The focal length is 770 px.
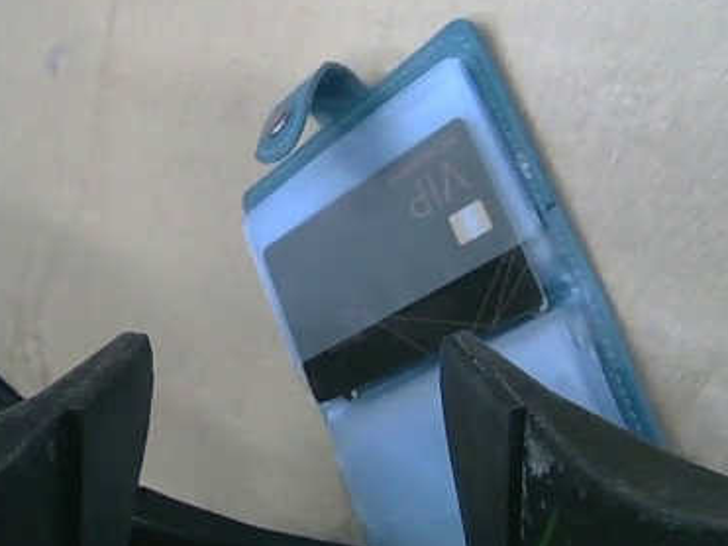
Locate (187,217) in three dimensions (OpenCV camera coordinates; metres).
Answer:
(-0.070, -0.022, 0.302)

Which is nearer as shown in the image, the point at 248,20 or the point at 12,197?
the point at 248,20

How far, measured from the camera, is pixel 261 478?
11.02 inches

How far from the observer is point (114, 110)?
13.08 inches

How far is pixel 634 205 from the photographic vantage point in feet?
0.61

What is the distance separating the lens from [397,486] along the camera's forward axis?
228 millimetres

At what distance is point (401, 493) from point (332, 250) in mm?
74

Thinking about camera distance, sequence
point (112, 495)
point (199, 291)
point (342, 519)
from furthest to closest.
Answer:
point (199, 291), point (342, 519), point (112, 495)

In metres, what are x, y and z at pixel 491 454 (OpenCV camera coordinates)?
(0.018, 0.026, 0.111)

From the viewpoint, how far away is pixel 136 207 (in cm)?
32.5

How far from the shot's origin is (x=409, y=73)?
0.720 feet

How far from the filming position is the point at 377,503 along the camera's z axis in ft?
0.76

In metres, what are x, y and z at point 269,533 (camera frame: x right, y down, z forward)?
(-0.028, 0.076, 0.224)

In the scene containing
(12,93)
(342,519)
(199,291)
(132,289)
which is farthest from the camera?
(12,93)

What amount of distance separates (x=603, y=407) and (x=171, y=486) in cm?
19.8

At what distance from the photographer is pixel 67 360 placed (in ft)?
1.22

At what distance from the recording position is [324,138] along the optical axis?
0.24 meters

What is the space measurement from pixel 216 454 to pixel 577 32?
0.20m

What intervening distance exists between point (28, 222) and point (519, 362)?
295mm

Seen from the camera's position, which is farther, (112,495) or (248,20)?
(248,20)

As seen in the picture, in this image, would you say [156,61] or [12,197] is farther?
[12,197]

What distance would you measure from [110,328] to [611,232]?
0.23 meters

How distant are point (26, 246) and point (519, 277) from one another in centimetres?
29.5
